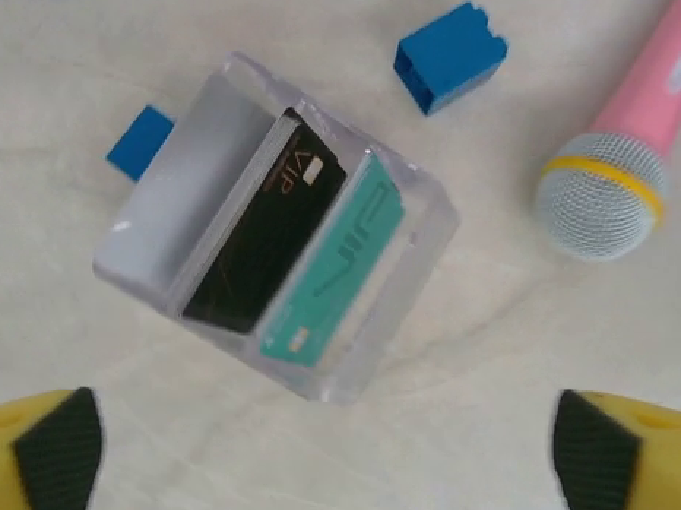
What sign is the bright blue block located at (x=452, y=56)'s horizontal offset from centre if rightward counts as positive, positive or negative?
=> positive
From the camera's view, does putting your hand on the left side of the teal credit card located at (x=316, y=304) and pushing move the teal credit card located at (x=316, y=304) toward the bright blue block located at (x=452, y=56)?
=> yes
